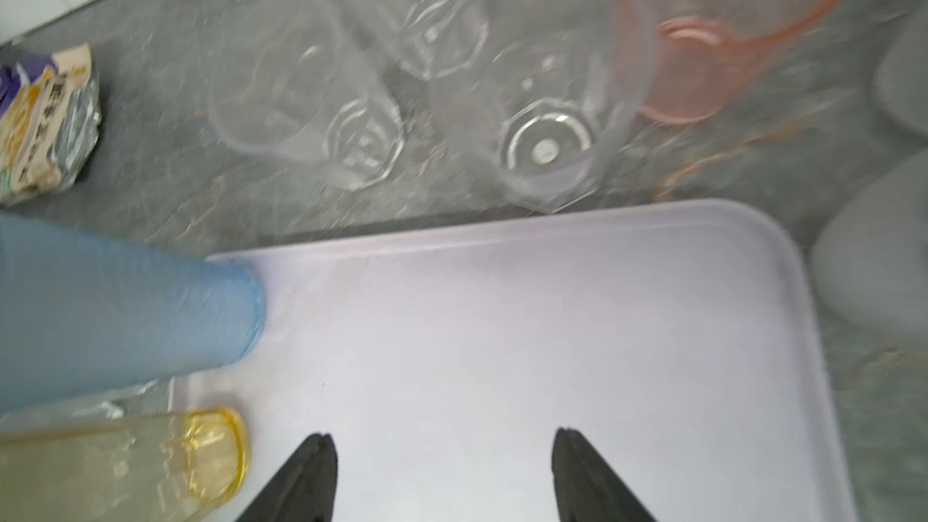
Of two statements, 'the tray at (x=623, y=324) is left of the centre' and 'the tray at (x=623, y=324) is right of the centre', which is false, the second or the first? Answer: the first
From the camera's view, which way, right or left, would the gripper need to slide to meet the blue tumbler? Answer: left
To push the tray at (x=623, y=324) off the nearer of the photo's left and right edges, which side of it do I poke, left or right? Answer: left
